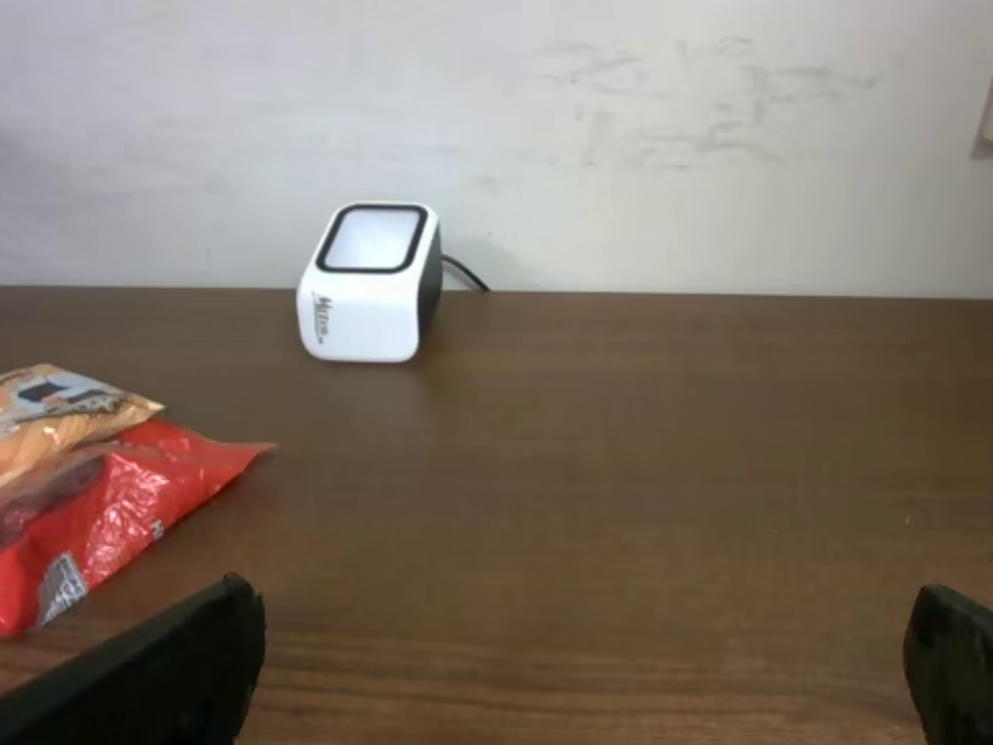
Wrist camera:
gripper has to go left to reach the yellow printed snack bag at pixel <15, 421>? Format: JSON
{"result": true}
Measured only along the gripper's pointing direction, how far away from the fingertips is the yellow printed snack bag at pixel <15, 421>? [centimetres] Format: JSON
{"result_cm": 24.2}
